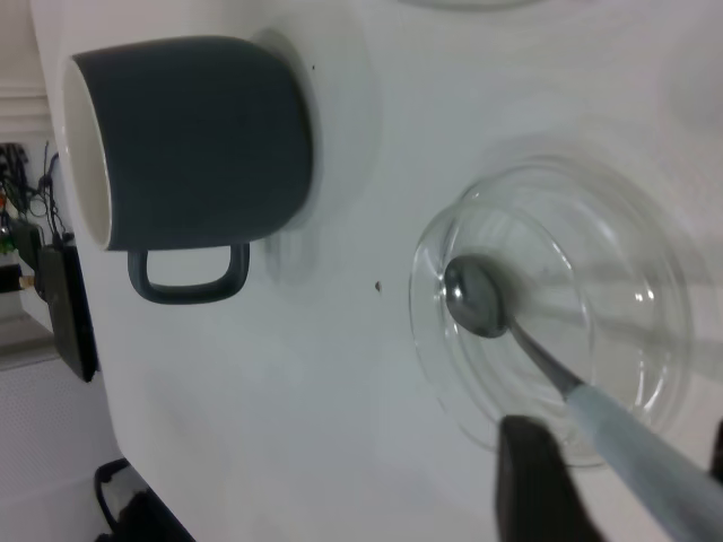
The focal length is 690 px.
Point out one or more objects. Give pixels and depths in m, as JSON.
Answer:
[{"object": "lid", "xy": [566, 306], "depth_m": 0.197}]

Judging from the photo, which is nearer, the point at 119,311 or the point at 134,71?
the point at 134,71

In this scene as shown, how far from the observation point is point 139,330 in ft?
2.128

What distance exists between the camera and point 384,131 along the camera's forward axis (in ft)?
0.835

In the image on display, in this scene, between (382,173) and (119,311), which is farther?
(119,311)

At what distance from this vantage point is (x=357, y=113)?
0.267m

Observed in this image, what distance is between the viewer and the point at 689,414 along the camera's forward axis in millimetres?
171

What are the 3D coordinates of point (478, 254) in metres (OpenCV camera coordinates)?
(0.040, -0.007, 0.222)

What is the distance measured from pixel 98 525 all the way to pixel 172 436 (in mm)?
2494

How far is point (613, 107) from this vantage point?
0.562ft

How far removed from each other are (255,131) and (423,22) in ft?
0.286

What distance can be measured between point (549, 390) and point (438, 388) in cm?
5.7

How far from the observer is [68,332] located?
53.42 inches

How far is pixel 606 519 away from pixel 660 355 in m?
0.057

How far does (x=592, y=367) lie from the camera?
0.633ft

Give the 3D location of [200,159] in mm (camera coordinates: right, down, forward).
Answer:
(-61, -46, 270)

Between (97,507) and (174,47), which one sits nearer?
(174,47)

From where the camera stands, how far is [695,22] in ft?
0.493
